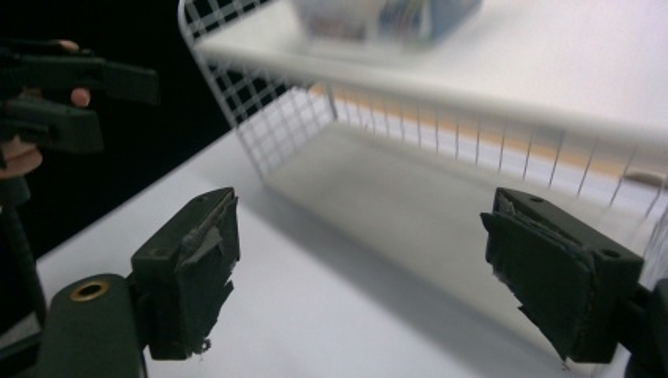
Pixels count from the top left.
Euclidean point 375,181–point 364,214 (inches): 2.0
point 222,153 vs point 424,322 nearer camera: point 424,322
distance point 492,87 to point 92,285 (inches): 7.4
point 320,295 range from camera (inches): 13.2
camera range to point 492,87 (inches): 7.1
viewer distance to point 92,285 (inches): 2.5
